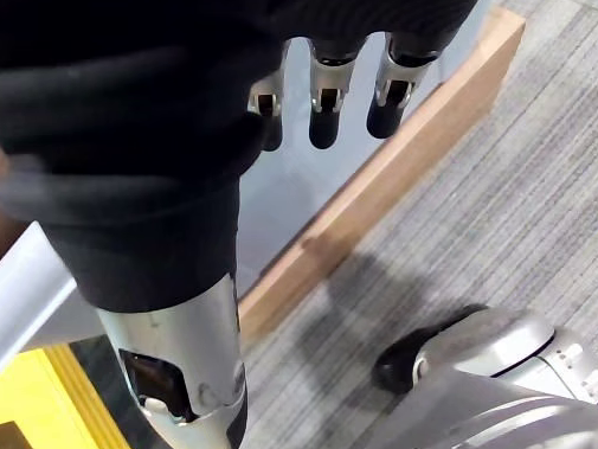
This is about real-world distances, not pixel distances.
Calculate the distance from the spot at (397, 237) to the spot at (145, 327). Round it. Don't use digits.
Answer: Fifty-five centimetres
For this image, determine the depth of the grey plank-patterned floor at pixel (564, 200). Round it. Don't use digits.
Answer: Fifty-three centimetres
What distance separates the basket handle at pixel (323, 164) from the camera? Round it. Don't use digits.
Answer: Not in the image
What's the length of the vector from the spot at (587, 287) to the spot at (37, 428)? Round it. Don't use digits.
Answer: Seventy-seven centimetres
